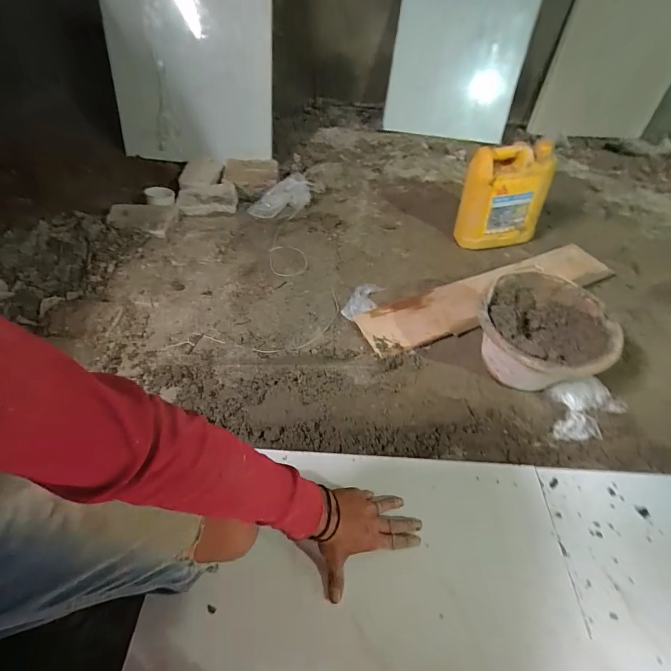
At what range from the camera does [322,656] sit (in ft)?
1.50

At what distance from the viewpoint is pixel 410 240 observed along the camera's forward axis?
1076mm

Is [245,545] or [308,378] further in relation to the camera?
[308,378]

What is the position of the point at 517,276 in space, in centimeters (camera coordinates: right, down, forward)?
(38.8, -12.6, 74.6)

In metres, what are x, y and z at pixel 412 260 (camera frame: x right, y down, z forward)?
(0.227, -0.222, 1.036)

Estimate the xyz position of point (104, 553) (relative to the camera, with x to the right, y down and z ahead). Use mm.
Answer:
(-252, 237, 382)

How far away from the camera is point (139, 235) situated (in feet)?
3.33

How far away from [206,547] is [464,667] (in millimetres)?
358

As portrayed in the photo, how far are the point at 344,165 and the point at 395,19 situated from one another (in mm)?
660

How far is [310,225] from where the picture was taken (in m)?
1.14

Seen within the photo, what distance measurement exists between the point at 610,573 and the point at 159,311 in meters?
1.00

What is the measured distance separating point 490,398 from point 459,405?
0.237 feet

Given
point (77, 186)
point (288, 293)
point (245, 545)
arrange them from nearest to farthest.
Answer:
point (245, 545) < point (288, 293) < point (77, 186)

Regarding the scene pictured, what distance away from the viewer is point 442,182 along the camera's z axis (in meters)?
1.36

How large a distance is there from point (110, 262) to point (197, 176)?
21.05 inches

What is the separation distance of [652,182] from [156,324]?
6.828 ft

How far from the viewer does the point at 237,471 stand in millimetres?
324

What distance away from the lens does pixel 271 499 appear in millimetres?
353

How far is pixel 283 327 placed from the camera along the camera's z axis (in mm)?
840

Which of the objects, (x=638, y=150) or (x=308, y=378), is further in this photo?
(x=638, y=150)

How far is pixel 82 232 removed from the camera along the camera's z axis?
1031 millimetres

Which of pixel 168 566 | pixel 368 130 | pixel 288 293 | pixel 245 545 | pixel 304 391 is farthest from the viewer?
pixel 368 130

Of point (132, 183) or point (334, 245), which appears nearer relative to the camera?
point (334, 245)
